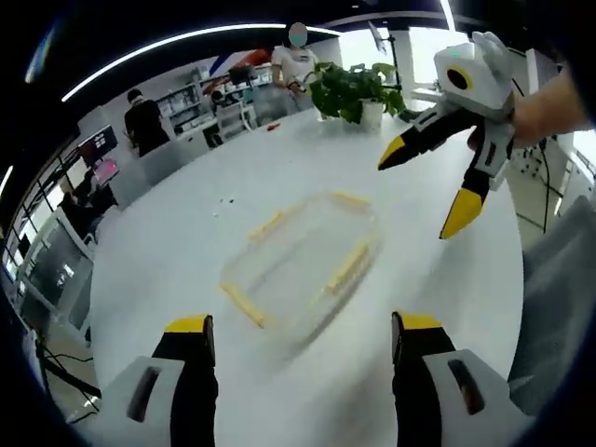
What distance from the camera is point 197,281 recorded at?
11.03 inches

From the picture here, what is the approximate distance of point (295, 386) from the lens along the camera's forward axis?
0.498ft

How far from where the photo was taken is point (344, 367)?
0.160m

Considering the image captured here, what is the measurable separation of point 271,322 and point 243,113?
3.085 meters

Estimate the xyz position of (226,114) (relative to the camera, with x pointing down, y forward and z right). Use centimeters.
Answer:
(-161.1, 241.8, -111.6)

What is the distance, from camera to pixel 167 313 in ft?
0.779

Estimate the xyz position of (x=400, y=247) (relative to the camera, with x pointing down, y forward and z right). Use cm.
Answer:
(3.3, 25.9, 14.1)

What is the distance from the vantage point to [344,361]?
0.540 ft

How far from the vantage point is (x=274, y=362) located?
0.175 metres

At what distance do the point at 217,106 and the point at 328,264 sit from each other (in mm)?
4279

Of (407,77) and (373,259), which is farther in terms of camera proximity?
(407,77)

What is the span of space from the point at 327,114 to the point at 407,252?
64.6 cm

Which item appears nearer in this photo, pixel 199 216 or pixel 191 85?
pixel 199 216

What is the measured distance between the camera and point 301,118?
1.028m

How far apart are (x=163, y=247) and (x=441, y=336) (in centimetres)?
49.1

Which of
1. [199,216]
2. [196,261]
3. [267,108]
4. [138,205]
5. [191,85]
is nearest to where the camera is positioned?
[196,261]

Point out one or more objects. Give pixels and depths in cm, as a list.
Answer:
- white round table (168,270): 31.1 cm
- potted plant (354,90): 53.6 cm

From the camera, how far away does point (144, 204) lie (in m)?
0.613
